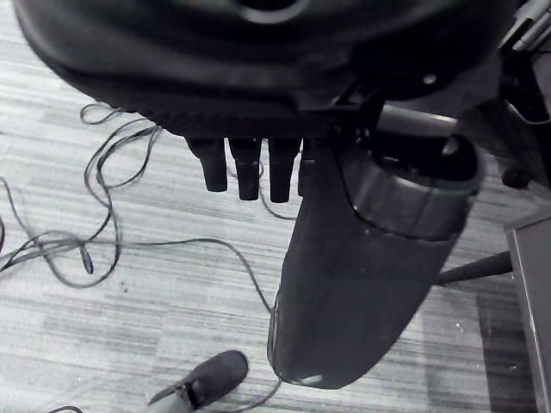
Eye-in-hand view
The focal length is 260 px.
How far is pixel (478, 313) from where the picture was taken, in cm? Pixel (478, 313) has a depth from the camera of 67.3 cm.
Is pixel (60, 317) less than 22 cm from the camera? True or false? false
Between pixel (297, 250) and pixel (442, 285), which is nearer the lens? Between pixel (442, 285) and pixel (297, 250), the one closer to the camera is pixel (297, 250).
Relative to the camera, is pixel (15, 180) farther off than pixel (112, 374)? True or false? true
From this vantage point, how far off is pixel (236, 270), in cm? The range from the camera to pixel (236, 270) is 63.0 cm.
